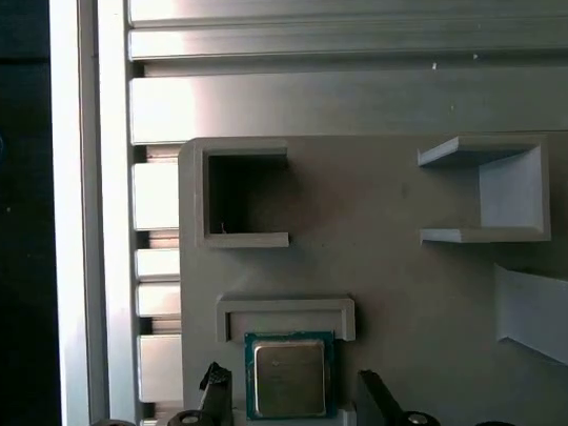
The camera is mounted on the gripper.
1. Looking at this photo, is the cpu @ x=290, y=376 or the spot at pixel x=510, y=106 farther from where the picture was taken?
The spot at pixel x=510, y=106
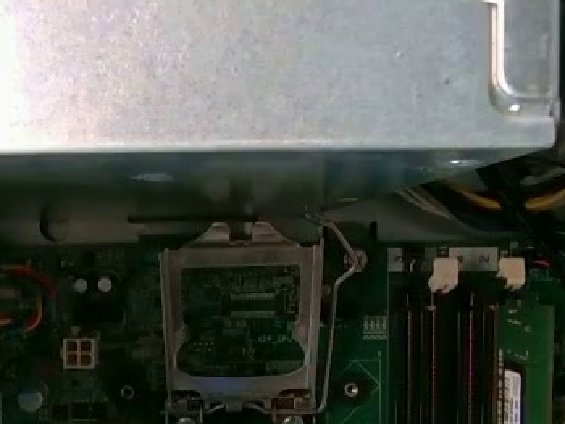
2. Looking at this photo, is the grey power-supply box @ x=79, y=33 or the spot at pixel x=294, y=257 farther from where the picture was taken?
The spot at pixel x=294, y=257
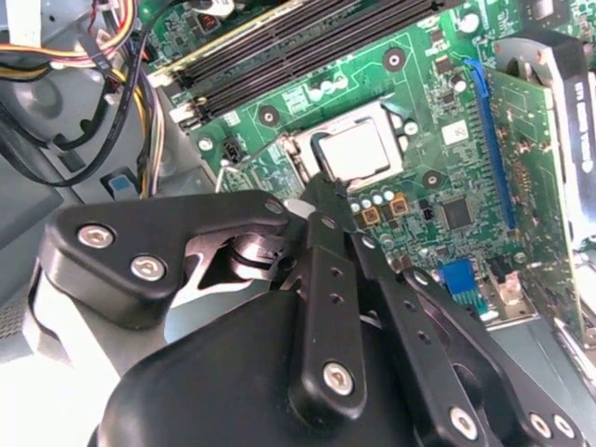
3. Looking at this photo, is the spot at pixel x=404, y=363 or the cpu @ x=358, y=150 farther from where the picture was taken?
The cpu @ x=358, y=150
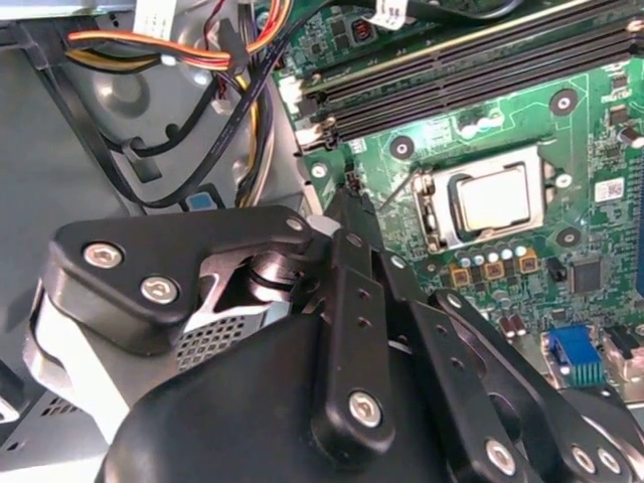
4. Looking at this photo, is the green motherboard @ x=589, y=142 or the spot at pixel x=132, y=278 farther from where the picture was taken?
The green motherboard @ x=589, y=142
